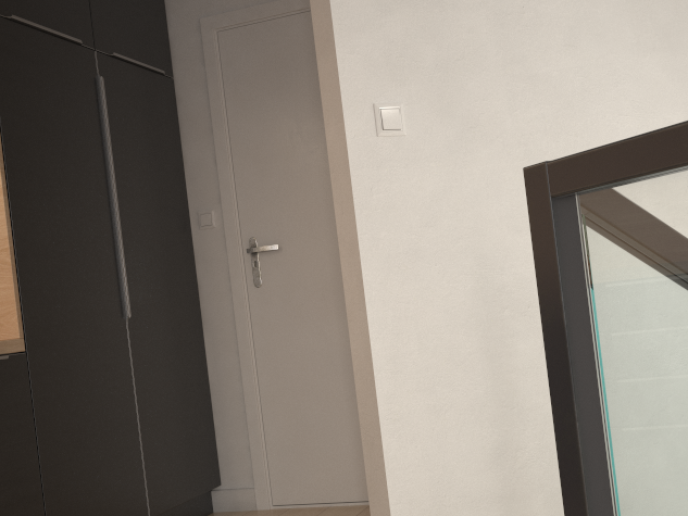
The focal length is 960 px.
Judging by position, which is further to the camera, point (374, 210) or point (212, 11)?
point (212, 11)

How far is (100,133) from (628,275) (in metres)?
2.77

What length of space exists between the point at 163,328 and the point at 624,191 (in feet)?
9.48

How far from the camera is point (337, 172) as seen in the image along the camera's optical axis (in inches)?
92.5

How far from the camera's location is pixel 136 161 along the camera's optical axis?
385 cm

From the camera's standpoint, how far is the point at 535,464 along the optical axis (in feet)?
8.00

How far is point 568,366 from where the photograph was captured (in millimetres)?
1310

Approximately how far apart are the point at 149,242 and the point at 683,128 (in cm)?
300

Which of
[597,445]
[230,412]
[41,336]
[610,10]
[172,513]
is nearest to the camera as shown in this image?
[597,445]

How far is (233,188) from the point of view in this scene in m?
4.15

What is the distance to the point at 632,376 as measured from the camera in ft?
4.05

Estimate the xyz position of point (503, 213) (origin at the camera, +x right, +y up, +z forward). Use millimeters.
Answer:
(408, 113, 2468)

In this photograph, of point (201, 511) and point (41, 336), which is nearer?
point (41, 336)

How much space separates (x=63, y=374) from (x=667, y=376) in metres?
2.46

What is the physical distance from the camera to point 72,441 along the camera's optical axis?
3.22 meters

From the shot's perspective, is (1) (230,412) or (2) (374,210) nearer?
(2) (374,210)

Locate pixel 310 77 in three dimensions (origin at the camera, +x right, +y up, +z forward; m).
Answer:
(-0.14, 0.75, 4.04)

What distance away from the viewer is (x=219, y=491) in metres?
4.16

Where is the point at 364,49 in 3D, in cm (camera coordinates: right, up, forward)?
(5, 50, 234)

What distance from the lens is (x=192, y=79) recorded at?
4220mm

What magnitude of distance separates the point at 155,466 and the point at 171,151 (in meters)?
1.33

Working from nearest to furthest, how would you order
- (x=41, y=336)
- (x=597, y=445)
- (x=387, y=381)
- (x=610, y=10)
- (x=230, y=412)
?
(x=597, y=445)
(x=387, y=381)
(x=610, y=10)
(x=41, y=336)
(x=230, y=412)

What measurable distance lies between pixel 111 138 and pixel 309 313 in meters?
1.07
